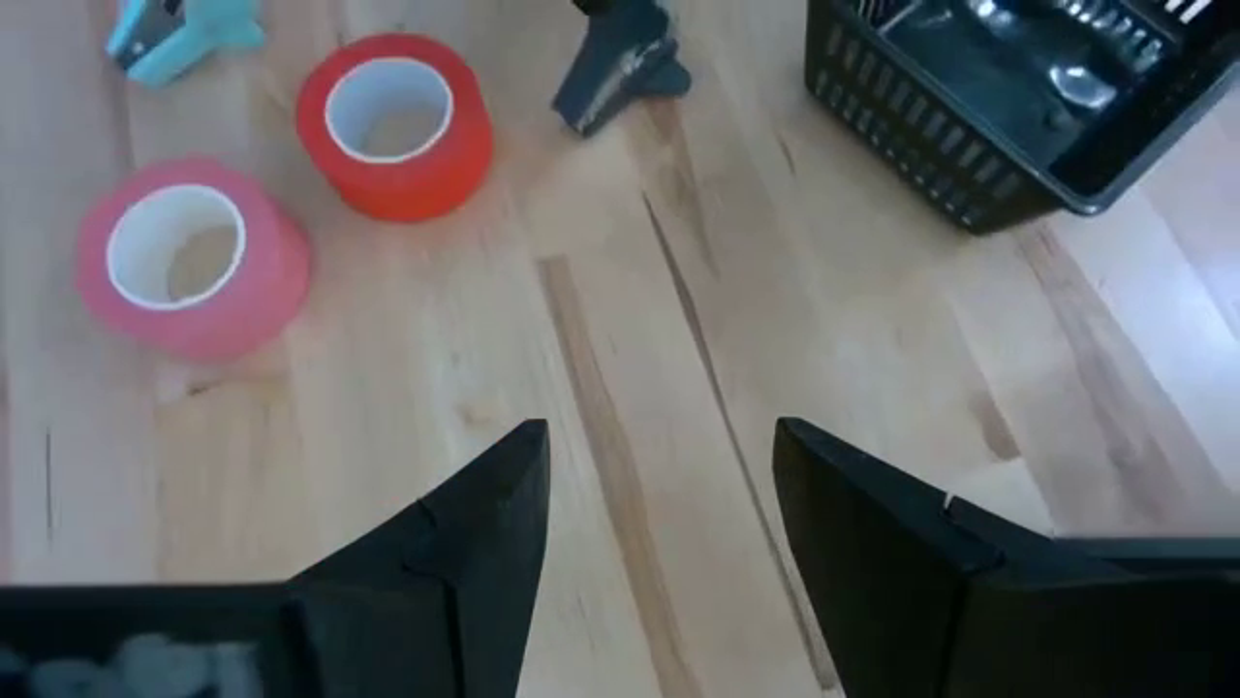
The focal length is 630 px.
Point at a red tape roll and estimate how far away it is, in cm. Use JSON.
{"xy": [394, 74], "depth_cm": 21.9}
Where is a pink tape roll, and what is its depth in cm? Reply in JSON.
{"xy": [186, 196], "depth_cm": 20.3}
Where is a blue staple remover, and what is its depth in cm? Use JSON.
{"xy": [169, 30], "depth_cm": 22.9}
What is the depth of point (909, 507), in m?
0.076
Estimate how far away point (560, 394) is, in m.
0.206
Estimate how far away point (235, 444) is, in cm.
20.1
